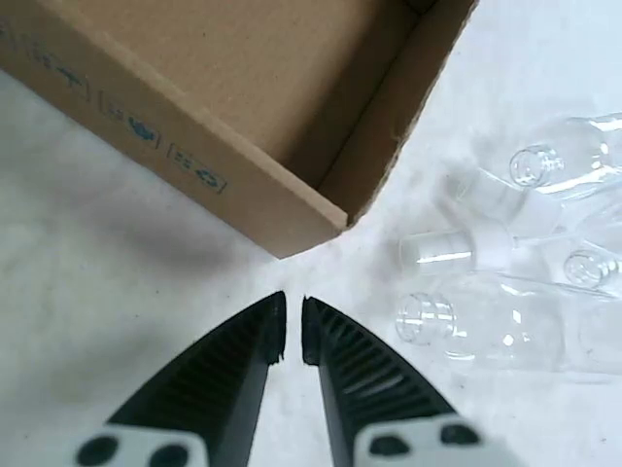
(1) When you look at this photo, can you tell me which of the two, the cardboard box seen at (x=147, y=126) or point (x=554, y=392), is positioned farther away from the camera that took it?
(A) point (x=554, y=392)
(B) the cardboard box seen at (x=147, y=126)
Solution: A
